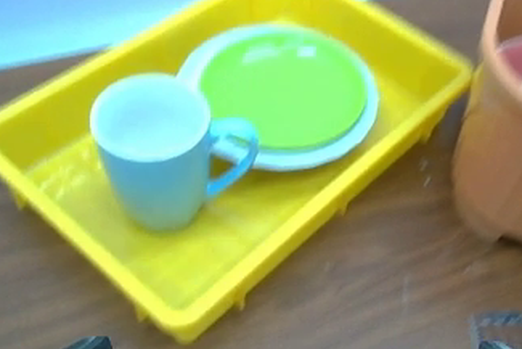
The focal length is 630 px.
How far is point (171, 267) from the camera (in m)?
0.496
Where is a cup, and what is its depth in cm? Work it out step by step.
Position in the image: (153, 129)
Opposite edges: (115, 84), (212, 195)
Span in pixels = sqrt((212 - 115)^2 + (195 - 84)^2) = 147 px
Actual span ≈ 11.2 cm
Depth = focal length * actual span / span in pixels = 630 * 11.2 / 147 = 48.0 cm
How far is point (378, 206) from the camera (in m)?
0.554
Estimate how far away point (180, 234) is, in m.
0.514
